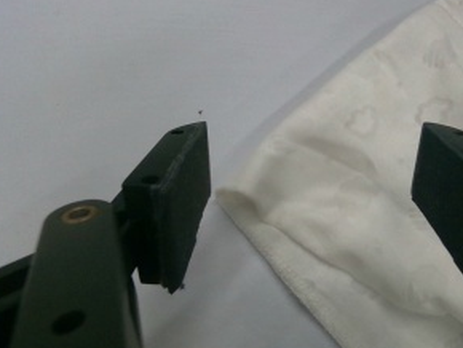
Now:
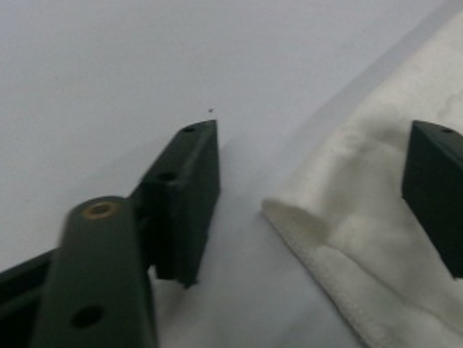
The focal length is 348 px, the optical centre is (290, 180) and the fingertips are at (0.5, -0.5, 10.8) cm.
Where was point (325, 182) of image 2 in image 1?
[259, 174]
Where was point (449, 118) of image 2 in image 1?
[353, 127]
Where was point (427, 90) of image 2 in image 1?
[336, 106]
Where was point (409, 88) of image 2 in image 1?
[322, 106]
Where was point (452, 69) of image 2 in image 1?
[357, 91]
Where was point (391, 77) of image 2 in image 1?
[314, 99]
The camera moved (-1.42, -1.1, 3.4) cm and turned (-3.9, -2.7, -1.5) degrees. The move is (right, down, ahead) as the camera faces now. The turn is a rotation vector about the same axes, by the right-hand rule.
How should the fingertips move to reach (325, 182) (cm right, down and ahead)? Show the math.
Match in image 1: (259, 174)
Lens distortion: small
Corrected for the turn = (259, 174) rotated by (3.9, 2.7, 1.5) degrees = (276, 150)
Disparity in x = 276 − 325 = -49 px
Pixels from centre = 276 − 290 = -14 px
Depth = (focal length × move right − pixels from centre × move ahead) / disparity = (348 × (-1.42) − (-14) × 3.4) / (-49) = (-494.16 − (-47.6)) / (-49) = -446.56 / (-49) = 9.1 cm
Right of the camera = (x − centre x) × depth / focal length = (325 − 290) × 9.1 / 348 = 0.9 cm
Down from the camera = (y − centre y) × depth / focal length = (182 − 180) × 9.1 / 348 = 0.1 cm
From the fingertips = (right, down, depth) − fingertips = (0.9, 0.1, 9.1) − (0.5, -0.5, 10.8) = (0.4, 0.6, -1.7) cm
Between the fingers? yes
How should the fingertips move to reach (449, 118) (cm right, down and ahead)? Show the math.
Match in image 1: (353, 127)
Lens distortion: small
Corrected for the turn = (353, 127) rotated by (3.9, 2.7, 1.5) degrees = (373, 104)
Disparity in x = 373 − 449 = -76 px
Pixels from centre = 373 − 290 = 83 px
Depth = (focal length × move right − pixels from centre × move ahead) / disparity = (348 × (-1.42) − 83 × 3.4) / (-76) = (-494.16 − 282.2) / (-76) = -776.36 / (-76) = 10.2 cm
Right of the camera = (x − centre x) × depth / focal length = (449 − 290) × 10.2 / 348 = 4.7 cm
Down from the camera = (y − centre y) × depth / focal length = (118 − 180) × 10.2 / 348 = -1.8 cm
From the fingertips = (right, down, depth) − fingertips = (4.7, -1.8, 10.2) − (0.5, -0.5, 10.8) = (4.2, -1.3, -0.6) cm
Between the fingers? maybe
